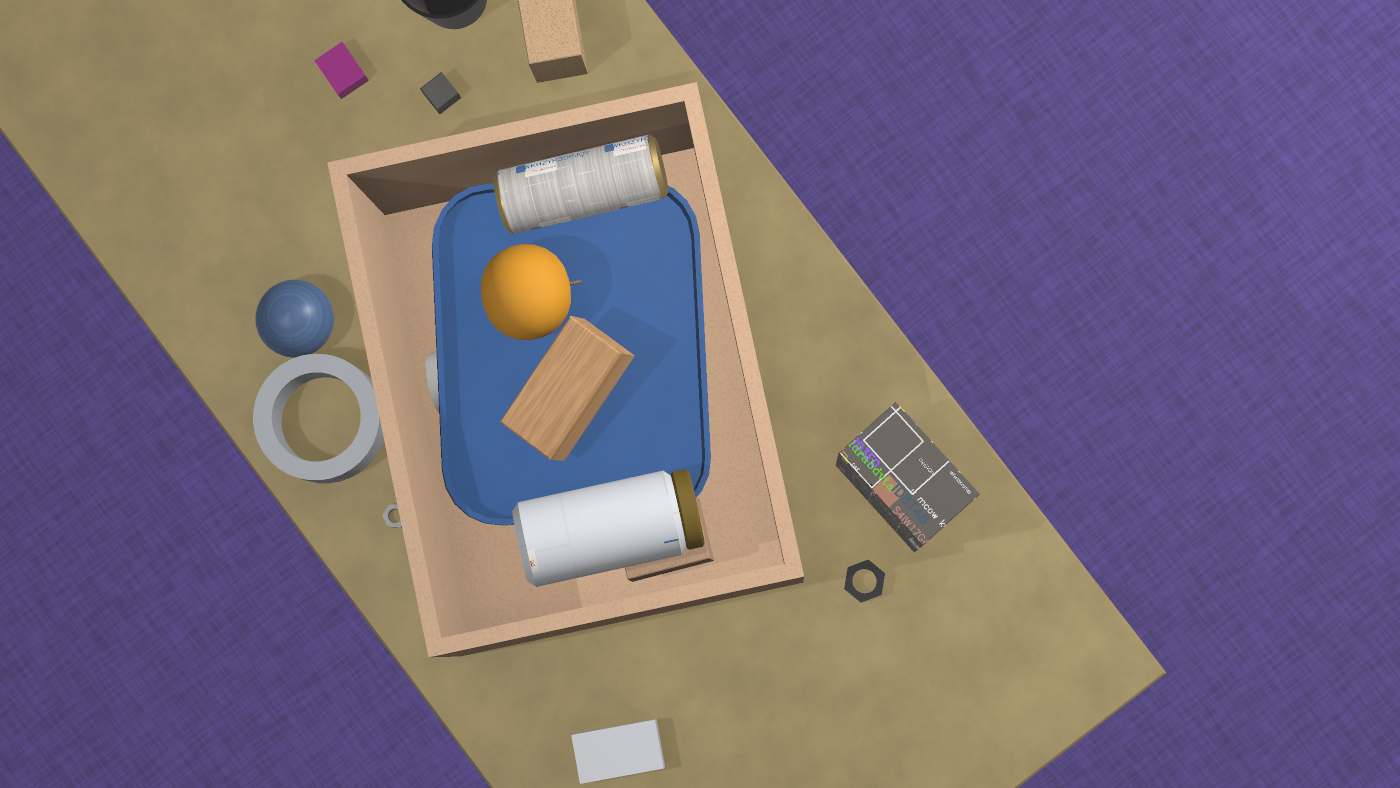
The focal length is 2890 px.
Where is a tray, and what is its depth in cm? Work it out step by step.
Location: (614, 295)
Endpoints: (437, 357), (704, 345)
Apparent size = √((704 − 437)² + (357 − 345)²) = 267 px
Actual size ≈ 22.0 cm
Distance from the camera = focal length × actual size ÷ apparent size = 2890 × 22.0 ÷ 267 = 238.1 cm
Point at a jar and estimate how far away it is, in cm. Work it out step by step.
Location: (607, 527)
Endpoints: (519, 546), (697, 507)
Apparent size = √((697 − 519)² + (546 − 507)²) = 182 px
Actual size ≈ 14.4 cm
Distance from the camera = focal length × actual size ÷ apparent size = 2890 × 14.4 ÷ 182 = 228.7 cm
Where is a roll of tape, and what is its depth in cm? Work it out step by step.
Location: (277, 400)
Endpoints: (302, 355), (328, 482)
Apparent size = √((328 − 302)² + (482 − 355)²) = 130 px
Actual size ≈ 11.1 cm
Distance from the camera = focal length × actual size ÷ apparent size = 2890 × 11.1 ÷ 130 = 246.8 cm
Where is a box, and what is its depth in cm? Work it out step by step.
Location: (905, 477)
Endpoints: (864, 431), (947, 523)
Apparent size = √((947 − 864)² + (523 − 431)²) = 124 px
Actual size ≈ 9.9 cm
Distance from the camera = focal length × actual size ÷ apparent size = 2890 × 9.9 ÷ 124 = 230.7 cm
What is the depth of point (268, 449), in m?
2.447
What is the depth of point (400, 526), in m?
2.476
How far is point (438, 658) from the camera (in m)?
2.475
